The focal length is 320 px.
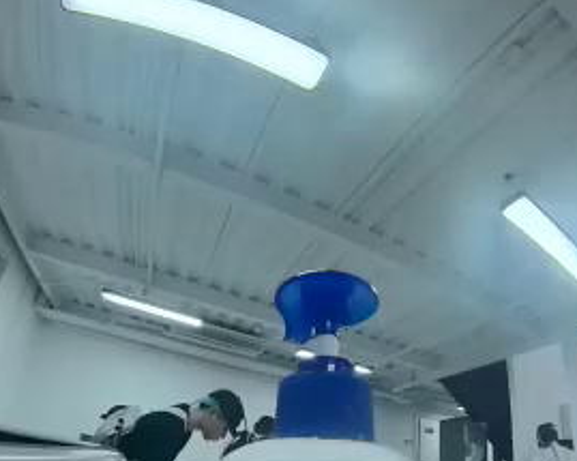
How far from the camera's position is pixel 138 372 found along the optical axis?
160.20 inches

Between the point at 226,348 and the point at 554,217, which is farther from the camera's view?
the point at 226,348

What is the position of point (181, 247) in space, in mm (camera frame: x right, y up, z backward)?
(-997, -130, -3044)

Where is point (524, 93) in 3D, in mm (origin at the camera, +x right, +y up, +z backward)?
(1165, 796, -1478)

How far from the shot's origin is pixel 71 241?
3.176 m

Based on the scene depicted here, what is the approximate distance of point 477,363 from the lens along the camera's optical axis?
3.521 metres

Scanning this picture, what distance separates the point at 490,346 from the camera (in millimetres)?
3432

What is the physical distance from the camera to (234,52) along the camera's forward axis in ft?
4.565

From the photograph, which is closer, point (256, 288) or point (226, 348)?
point (256, 288)

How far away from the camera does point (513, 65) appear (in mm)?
1400

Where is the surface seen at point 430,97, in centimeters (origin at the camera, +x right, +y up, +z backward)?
(71.1, 73.5, -166.2)

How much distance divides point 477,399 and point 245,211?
4482 mm

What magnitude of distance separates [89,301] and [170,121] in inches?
133.68

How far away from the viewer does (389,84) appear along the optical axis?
1.663m

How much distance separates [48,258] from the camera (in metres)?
3.065

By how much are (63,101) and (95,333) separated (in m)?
3.380

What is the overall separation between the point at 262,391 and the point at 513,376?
3603 mm

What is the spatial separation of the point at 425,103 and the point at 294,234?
4.633 feet

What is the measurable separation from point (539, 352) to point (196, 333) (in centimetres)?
480.7

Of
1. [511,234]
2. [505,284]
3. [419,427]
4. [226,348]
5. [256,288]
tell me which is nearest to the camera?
[511,234]

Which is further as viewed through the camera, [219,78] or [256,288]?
[256,288]

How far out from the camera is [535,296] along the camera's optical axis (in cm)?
270.3

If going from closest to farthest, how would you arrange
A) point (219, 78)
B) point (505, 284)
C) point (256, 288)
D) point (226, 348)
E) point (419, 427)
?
1. point (219, 78)
2. point (505, 284)
3. point (256, 288)
4. point (226, 348)
5. point (419, 427)
